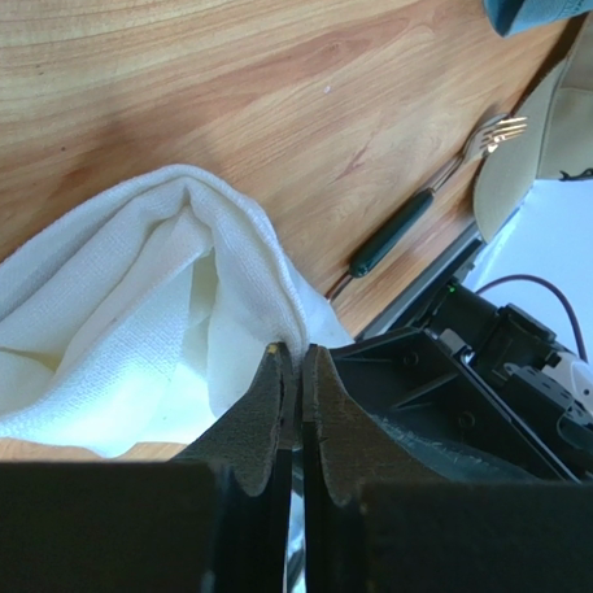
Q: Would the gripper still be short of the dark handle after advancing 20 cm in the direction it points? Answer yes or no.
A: No
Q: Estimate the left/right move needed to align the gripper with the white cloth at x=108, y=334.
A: Left: 4.7 cm
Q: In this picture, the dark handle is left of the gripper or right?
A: Right
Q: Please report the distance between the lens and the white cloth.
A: 13.8 cm
